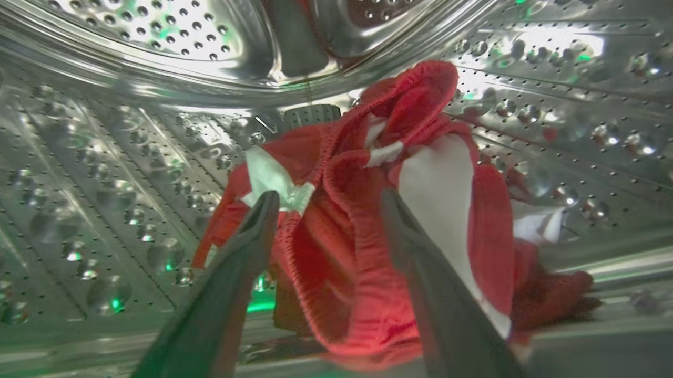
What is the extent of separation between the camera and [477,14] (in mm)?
258

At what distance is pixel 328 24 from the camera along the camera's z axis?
27.8cm

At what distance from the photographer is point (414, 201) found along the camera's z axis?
0.383 feet
